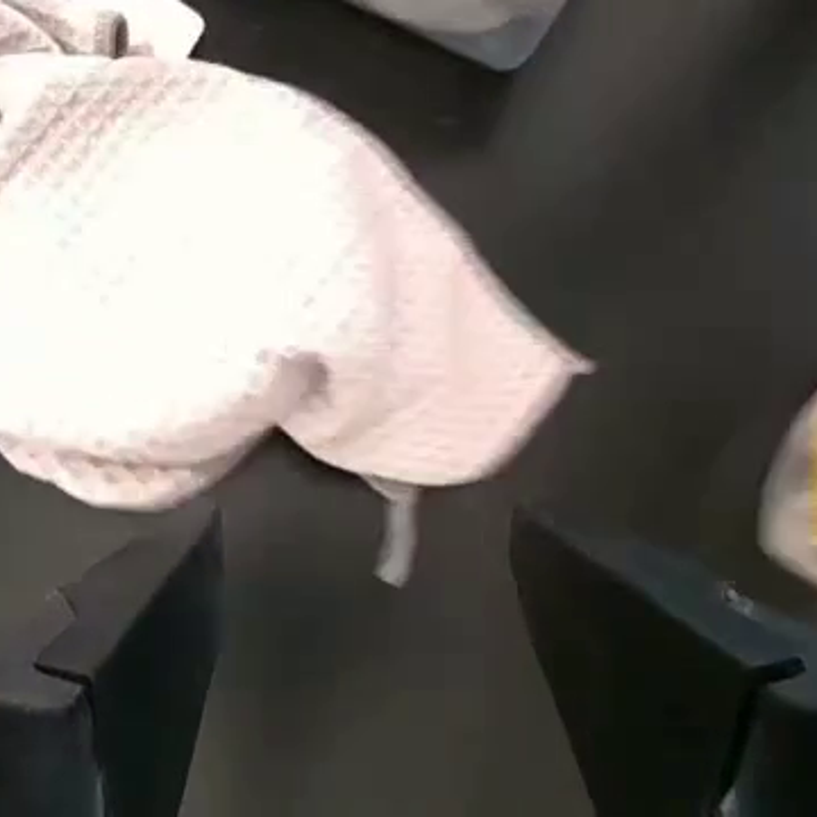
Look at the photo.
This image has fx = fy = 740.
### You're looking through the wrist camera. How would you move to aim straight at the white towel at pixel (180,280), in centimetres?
Left 5 cm; up 2 cm.

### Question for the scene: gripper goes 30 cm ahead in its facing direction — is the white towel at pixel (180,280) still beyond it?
No.

